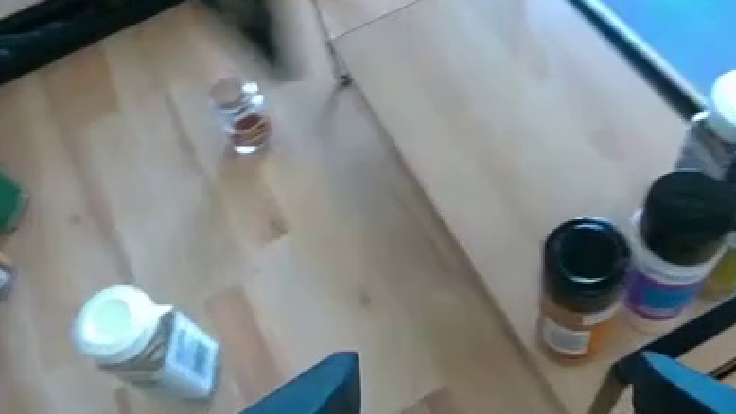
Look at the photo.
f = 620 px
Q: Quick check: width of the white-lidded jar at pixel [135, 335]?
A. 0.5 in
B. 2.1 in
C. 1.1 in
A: B.
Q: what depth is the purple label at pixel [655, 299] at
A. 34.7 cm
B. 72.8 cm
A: A.
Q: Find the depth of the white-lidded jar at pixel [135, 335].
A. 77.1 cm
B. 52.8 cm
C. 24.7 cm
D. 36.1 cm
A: D.
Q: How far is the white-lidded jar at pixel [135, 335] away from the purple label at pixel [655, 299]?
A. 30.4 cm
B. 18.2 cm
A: A.
